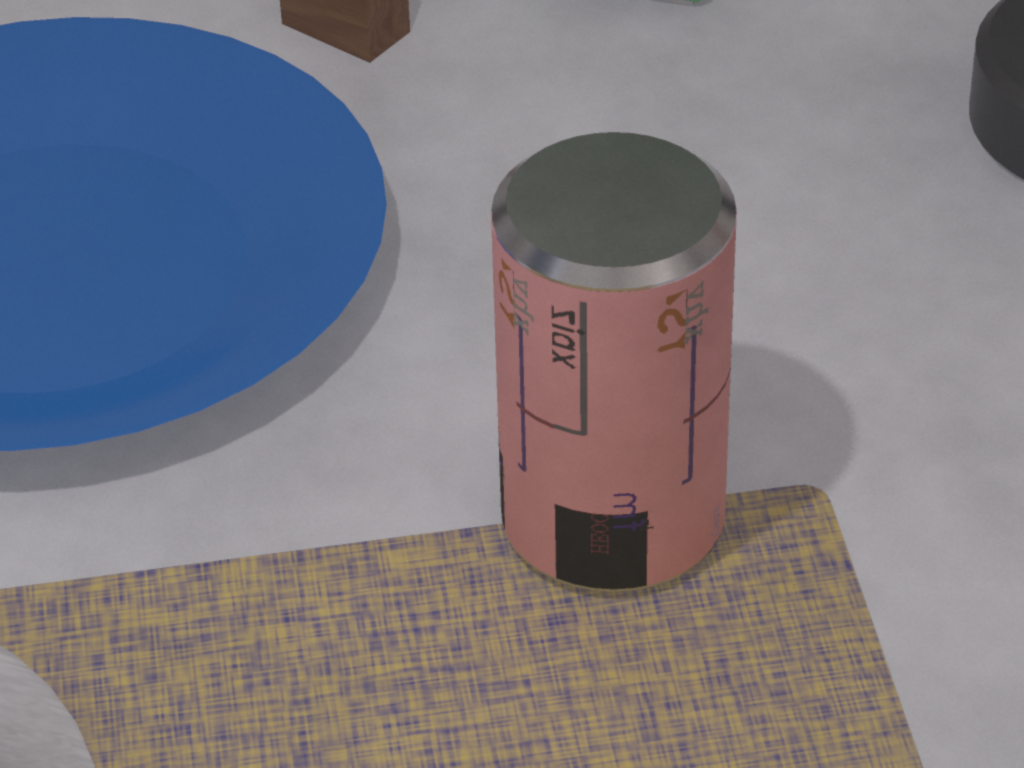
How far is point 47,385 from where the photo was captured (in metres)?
0.919

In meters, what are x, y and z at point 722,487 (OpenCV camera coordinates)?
(0.061, 0.030, 0.850)

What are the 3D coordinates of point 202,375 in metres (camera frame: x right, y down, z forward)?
(-0.095, -0.003, 0.906)

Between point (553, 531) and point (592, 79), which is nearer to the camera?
point (553, 531)

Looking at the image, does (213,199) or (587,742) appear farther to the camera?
(213,199)

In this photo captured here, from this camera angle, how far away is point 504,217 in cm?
78.8

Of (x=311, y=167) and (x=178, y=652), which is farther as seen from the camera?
(x=311, y=167)

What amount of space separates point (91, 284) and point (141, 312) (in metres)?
0.023

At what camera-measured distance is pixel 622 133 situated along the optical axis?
813 mm

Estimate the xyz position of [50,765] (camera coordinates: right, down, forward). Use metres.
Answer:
(-0.123, 0.102, 0.786)

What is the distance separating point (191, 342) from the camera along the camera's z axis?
93.2cm

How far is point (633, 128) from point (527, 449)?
0.223m

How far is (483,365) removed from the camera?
92.7 centimetres

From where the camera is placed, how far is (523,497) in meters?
0.839

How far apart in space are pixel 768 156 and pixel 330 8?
0.166 m

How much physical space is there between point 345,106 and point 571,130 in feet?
0.266

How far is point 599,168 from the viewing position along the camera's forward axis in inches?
31.55

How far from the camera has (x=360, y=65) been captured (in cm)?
104.7

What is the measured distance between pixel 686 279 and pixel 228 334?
0.672 ft

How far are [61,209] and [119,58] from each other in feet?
0.226

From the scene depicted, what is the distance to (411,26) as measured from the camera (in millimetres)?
1063
